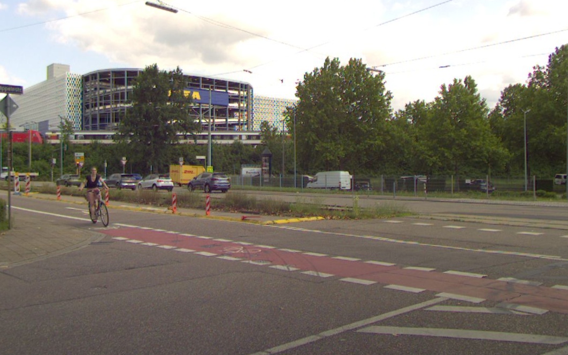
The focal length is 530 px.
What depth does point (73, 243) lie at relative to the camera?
11.2 metres

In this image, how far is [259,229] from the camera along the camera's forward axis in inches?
538

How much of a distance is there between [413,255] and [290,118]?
199 ft

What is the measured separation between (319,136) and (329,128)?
151cm

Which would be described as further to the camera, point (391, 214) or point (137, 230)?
point (391, 214)

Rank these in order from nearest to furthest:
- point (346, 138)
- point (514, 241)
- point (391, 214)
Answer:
point (514, 241), point (391, 214), point (346, 138)

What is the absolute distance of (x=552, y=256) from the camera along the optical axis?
957 centimetres

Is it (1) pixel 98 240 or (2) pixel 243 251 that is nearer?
(2) pixel 243 251

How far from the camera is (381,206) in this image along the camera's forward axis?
2017 centimetres

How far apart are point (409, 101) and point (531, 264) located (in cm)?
7339

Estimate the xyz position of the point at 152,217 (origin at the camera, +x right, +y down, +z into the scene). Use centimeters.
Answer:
(-417, 122, 1640)

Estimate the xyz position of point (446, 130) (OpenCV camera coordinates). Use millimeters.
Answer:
(19064, -5465, 65080)

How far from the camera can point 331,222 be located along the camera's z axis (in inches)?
607

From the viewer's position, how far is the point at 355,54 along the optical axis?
2610 inches

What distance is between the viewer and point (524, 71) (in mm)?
72334

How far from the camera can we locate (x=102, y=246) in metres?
10.4

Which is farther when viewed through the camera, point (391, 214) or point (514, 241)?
point (391, 214)

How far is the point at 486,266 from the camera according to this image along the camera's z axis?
8.53m

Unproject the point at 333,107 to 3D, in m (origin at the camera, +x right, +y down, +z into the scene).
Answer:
(5.71, -7.97, 63.11)

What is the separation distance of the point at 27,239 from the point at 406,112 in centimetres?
7512

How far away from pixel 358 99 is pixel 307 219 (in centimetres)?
5104

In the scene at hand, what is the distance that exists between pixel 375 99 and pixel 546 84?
800 inches

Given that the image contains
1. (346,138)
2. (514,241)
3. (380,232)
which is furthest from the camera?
(346,138)
